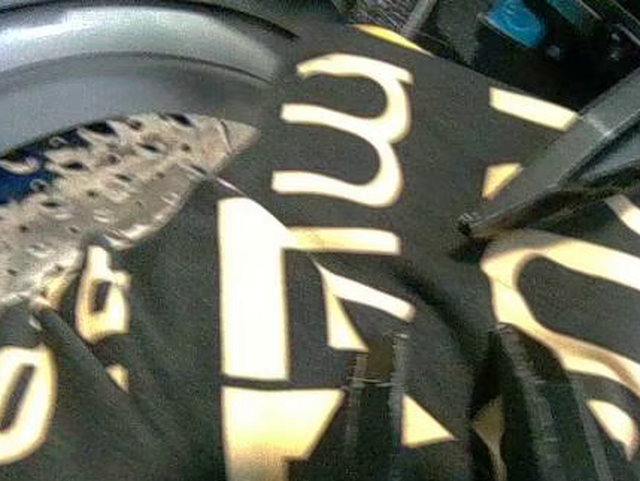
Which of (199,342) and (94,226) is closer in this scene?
(199,342)

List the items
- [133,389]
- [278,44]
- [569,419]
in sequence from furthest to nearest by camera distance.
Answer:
[278,44], [133,389], [569,419]

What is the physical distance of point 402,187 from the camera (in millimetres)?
130

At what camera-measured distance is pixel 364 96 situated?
0.143 m

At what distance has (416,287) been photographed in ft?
0.397

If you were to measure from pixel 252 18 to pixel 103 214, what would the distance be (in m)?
0.243

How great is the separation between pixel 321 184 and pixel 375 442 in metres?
0.066

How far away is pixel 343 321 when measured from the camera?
0.113 m

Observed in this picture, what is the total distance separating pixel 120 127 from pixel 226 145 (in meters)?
0.075

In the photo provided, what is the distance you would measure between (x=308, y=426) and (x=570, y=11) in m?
0.116

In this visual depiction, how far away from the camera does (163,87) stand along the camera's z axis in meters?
0.412

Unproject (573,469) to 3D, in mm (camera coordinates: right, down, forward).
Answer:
(33, 29, 74)

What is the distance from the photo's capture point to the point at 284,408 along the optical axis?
10.2cm

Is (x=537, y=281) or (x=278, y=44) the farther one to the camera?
(x=278, y=44)

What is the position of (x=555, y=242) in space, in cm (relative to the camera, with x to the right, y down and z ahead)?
(5.0, 0.0, 12.5)

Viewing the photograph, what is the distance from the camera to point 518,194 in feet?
0.383

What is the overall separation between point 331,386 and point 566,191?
0.207ft

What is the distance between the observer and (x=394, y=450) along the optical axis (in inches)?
3.06

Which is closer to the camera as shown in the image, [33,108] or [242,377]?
[242,377]

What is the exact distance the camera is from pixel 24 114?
40.7 cm

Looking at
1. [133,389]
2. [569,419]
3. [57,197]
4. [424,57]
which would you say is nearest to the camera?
[569,419]

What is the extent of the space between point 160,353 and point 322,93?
0.074 metres

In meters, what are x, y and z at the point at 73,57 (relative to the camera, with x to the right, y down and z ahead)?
(-0.148, -0.111, 0.384)
